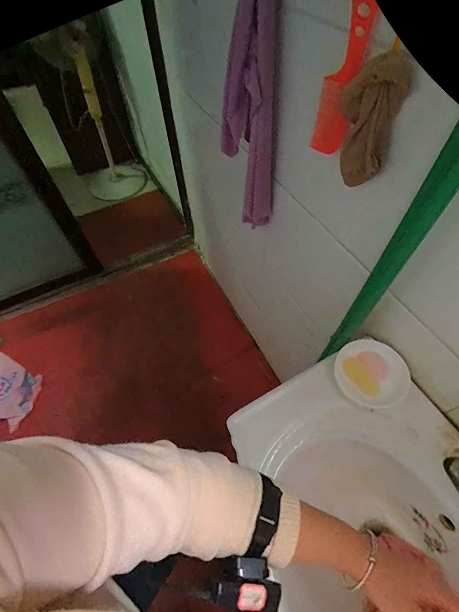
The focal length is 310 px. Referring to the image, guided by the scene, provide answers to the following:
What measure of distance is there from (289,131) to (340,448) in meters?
0.646

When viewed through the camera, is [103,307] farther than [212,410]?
Yes

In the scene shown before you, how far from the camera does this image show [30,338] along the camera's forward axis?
5.238 ft

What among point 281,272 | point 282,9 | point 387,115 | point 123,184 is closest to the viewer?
point 387,115

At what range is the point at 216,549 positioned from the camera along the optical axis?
28.5 centimetres

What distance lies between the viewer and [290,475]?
55.1 cm

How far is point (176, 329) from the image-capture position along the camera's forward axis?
1.597m

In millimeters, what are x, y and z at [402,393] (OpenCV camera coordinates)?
(304, 154, 538)

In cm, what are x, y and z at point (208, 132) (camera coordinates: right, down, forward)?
(-9.1, -74.8, 131.9)

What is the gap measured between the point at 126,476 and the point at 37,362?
1.618 meters

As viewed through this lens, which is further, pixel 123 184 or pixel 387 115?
pixel 123 184

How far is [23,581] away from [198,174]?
1536 millimetres

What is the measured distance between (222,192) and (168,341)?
81.0 cm

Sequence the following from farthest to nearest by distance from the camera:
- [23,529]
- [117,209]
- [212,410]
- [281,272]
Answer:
[117,209] → [212,410] → [281,272] → [23,529]

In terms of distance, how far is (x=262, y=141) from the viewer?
2.099ft

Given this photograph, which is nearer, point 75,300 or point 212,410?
point 212,410

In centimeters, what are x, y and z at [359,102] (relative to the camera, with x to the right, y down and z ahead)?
(16.8, -26.4, 39.7)

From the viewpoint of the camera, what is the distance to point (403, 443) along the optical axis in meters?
0.521

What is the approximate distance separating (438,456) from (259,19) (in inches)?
30.49

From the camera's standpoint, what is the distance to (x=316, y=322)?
1092 mm

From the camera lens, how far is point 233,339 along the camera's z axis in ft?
4.891

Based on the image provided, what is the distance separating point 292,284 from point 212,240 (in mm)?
859

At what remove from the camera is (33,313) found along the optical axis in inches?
63.51
